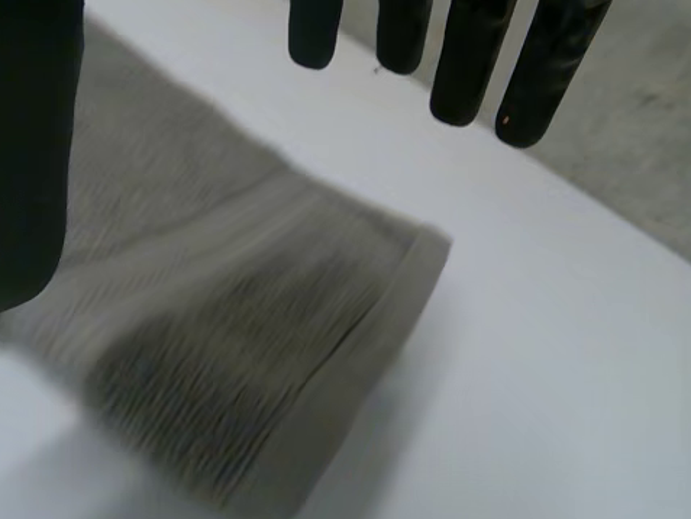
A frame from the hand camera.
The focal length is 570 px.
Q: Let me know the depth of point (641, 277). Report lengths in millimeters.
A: 553
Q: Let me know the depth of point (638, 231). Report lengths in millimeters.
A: 607
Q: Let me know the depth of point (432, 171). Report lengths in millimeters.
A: 534
